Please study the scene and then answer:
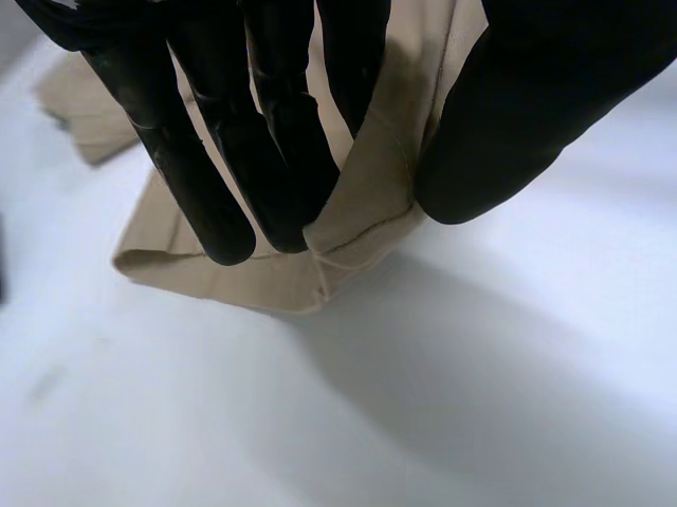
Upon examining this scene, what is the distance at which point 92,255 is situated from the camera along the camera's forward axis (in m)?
0.31

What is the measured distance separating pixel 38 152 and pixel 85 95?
0.08m

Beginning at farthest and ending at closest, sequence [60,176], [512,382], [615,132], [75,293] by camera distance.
[60,176] → [75,293] → [615,132] → [512,382]

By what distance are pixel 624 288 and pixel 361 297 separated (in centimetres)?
10.9

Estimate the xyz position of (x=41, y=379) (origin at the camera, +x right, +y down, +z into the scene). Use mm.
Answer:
(-198, 82, 273)

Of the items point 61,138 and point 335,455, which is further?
point 61,138

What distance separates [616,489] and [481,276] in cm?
8.8

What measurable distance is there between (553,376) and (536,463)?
1.25 inches

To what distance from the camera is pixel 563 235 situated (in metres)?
0.18

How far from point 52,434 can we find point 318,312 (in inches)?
7.26

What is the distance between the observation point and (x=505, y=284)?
17.9 centimetres

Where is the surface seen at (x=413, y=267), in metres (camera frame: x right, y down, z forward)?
(0.035, 0.005, 0.199)

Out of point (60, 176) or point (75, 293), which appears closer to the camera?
point (75, 293)

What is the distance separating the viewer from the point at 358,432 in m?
0.18

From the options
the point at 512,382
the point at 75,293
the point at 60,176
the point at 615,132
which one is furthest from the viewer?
the point at 60,176

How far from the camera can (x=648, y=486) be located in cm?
13.3

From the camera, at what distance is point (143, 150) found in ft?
1.15

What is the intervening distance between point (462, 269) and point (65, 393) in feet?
0.83

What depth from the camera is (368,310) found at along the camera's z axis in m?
0.20

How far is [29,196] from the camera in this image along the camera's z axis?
0.40 meters

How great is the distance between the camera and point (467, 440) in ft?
0.52

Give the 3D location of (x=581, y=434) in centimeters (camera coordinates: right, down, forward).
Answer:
(8.5, 6.3, 14.5)

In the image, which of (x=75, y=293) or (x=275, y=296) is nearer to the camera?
(x=275, y=296)
